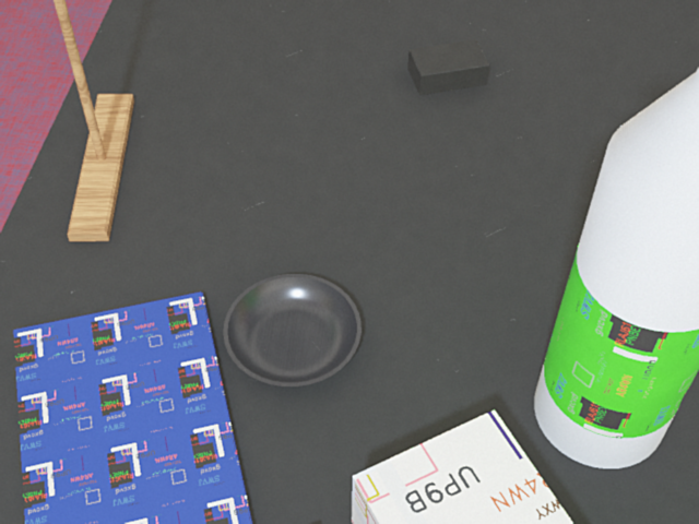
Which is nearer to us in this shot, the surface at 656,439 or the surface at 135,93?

surface at 656,439

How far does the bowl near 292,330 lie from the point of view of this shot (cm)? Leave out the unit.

69.6

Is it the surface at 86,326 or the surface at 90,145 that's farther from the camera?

surface at 90,145

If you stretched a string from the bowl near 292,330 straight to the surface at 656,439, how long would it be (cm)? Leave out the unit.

25.7

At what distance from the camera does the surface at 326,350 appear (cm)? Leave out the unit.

68.5

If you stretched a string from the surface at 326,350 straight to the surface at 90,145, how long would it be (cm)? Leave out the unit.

27.9

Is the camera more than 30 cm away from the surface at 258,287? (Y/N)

Y

